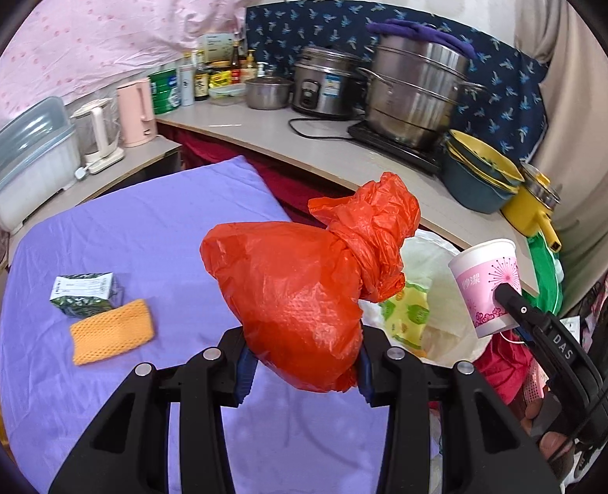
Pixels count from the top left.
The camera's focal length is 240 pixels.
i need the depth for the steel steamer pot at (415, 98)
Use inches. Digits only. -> 18.2
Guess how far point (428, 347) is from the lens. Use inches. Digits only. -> 17.1
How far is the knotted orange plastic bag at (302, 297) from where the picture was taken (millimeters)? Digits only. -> 79
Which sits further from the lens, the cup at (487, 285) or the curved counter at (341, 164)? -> curved counter
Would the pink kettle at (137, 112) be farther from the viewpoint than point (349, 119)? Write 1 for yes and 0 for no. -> 0
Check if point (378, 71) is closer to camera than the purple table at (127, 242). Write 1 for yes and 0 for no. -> 0
